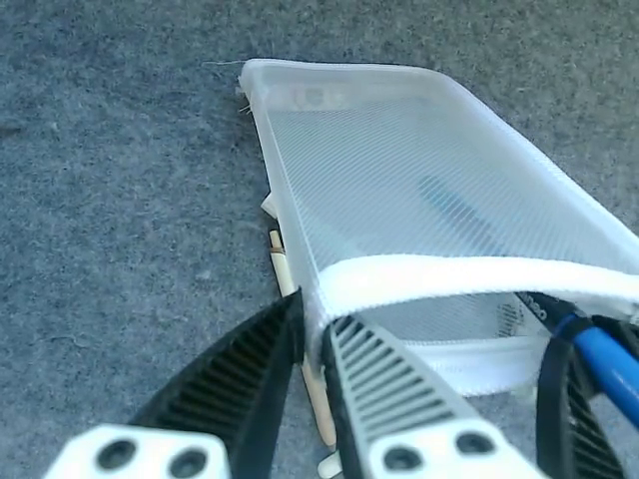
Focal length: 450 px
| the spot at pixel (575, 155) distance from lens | 30.3 centimeters |
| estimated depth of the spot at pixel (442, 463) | 7.2 centimeters |
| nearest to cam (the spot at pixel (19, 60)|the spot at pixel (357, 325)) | the spot at pixel (357, 325) |
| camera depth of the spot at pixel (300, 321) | 12.8 centimeters |
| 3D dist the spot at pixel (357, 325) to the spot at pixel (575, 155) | 25.9 centimeters |
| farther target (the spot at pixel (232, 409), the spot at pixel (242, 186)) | the spot at pixel (242, 186) |
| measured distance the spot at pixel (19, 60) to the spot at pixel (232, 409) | 29.7 centimeters |
